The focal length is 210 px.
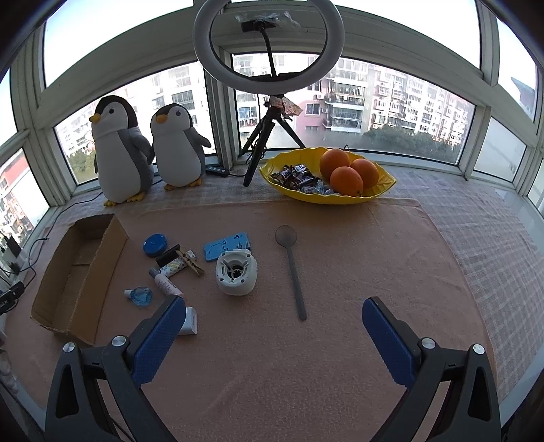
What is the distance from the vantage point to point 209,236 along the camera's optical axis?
0.372m

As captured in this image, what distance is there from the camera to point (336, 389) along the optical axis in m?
0.195

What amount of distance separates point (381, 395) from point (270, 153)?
0.597 m

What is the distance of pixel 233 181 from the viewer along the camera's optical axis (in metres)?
0.501

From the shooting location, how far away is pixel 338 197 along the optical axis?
360 millimetres

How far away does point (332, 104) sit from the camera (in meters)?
0.473

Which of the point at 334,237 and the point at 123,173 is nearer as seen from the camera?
the point at 334,237

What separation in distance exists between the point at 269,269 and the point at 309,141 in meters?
0.410

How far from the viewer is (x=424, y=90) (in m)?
0.404

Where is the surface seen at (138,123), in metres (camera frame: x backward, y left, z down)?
(-0.424, 0.367, -0.306)

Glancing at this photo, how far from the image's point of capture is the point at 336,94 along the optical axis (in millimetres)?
450

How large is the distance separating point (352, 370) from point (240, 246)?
0.253 metres

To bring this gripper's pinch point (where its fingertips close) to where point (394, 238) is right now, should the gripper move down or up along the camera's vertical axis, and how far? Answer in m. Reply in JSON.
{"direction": "up", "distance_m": 0.032}

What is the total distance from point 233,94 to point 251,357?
548mm

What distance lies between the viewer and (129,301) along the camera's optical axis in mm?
278

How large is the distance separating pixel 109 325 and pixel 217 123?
1.596 feet

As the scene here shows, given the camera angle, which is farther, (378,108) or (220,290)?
(378,108)

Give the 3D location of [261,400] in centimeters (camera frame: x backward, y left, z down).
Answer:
(-19.2, 1.3, 19.1)

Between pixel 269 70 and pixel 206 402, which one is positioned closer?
pixel 206 402

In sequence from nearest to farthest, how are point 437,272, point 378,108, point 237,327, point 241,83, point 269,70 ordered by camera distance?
point 237,327, point 437,272, point 241,83, point 269,70, point 378,108

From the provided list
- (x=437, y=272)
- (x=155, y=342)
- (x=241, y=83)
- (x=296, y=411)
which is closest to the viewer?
(x=155, y=342)

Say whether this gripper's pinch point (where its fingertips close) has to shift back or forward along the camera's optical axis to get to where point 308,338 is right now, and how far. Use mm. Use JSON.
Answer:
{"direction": "forward", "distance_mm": 116}

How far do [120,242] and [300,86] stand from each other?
0.470 m

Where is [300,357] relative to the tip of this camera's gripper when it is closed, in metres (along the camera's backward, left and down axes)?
(-0.099, -0.033, 0.113)

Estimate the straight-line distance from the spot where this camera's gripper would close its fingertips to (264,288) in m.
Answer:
0.175

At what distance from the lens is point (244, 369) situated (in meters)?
0.219

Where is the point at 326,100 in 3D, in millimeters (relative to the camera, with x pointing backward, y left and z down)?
(-465, -143, -363)
